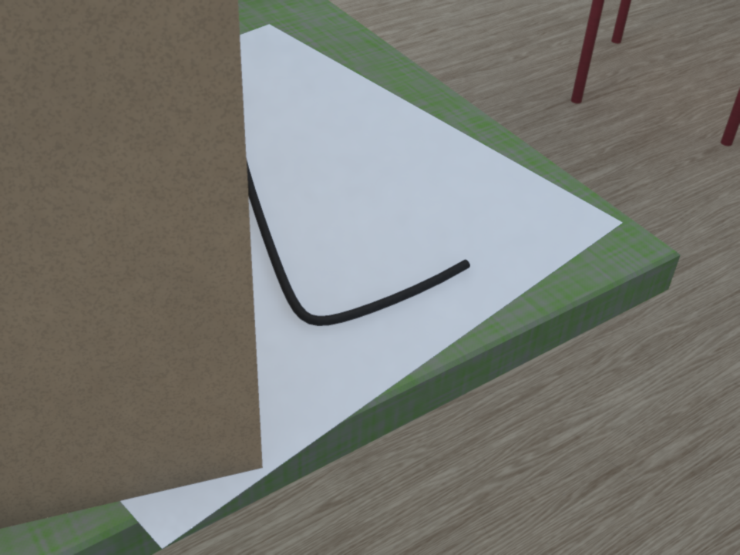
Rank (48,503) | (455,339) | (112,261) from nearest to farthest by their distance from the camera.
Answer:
(112,261), (48,503), (455,339)

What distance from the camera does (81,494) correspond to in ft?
1.186

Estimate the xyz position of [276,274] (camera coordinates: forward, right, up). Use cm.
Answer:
(47.4, -4.8, 0.1)

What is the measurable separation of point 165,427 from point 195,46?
15.8cm

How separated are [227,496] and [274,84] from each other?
332mm

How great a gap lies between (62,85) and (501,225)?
1.025 ft

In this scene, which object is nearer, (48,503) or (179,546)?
(48,503)

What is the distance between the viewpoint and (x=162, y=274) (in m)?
0.302

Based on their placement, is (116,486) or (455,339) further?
(455,339)

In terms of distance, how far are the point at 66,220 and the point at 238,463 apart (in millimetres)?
144

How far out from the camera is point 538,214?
0.528 meters

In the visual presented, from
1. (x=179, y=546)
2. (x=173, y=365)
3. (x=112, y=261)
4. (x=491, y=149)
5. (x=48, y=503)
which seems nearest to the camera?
(x=112, y=261)

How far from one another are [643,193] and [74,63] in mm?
1951

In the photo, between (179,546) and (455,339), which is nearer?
(455,339)

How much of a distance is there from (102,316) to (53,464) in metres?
0.075

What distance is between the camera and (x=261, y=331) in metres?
0.447

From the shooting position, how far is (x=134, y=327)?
314 mm

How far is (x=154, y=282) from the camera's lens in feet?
0.997

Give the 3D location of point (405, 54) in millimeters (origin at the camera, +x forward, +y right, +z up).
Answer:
(2503, 97, 607)

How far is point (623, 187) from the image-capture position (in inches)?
81.82

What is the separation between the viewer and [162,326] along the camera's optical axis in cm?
31.7

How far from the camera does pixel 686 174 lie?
2129 mm

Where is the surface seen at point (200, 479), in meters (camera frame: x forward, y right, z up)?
(0.379, -0.070, -0.083)
